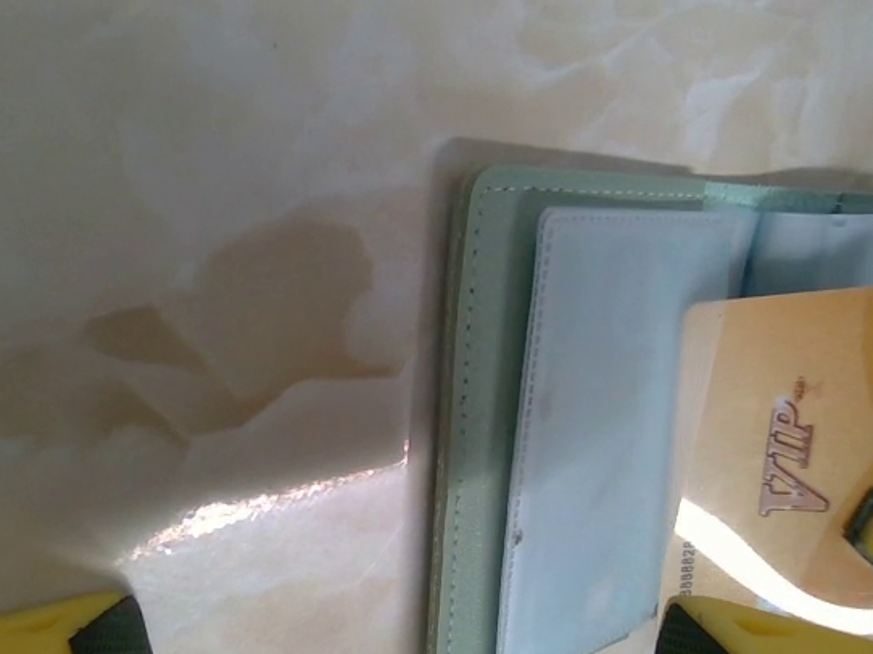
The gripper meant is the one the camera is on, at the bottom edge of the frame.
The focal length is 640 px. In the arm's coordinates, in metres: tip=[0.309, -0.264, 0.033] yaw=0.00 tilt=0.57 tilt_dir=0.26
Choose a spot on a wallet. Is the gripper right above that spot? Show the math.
Wallet: pixel (469, 484)
Where the gripper would land: (340, 561)
Gap right in the picture ≈ 0.021 m
Gap up in the picture ≈ 0.012 m
Picture right, in the arm's axes = (cos(yaw), sin(yaw)) = (cos(0.00), sin(0.00)) = (1.000, 0.000)
Picture up, in the arm's axes = (-sin(yaw), cos(yaw)) = (0.000, 1.000)
Move = gap right × picture right + gap up × picture up = 0.021 × (1.000, 0.000) + 0.012 × (0.000, 1.000) = (0.021, 0.012) m
Goal = tip + move = (0.309, -0.264) + (0.021, 0.012) = (0.330, -0.252) m
Distance to move = √(0.021² + 0.012²) = 0.024 m
Lined up (within 0.02 m)? 0.024 ≥ 0.02, so no
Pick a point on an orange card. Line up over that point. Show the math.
Orange card: pixel (785, 403)
Where the gripper would land: (340, 561)
Gap right in the picture ≈ 0.095 m
Gap up in the picture ≈ 0.018 m
Picture right, in the arm's axes = (cos(yaw), sin(yaw)) = (cos(0.00), sin(0.00)) = (1.000, 0.000)
Picture up, in the arm's axes = (-sin(yaw), cos(yaw)) = (0.000, 1.000)
Move = gap right × picture right + gap up × picture up = 0.095 × (1.000, 0.000) + 0.018 × (0.000, 1.000) = (0.095, 0.018) m
Goal = tip + move = (0.309, -0.264) + (0.095, 0.018) = (0.404, -0.246) m
Distance to move = √(0.095² + 0.018²) = 0.097 m
Already lined up (within 0.02 m)? 0.097 ≥ 0.02, so no
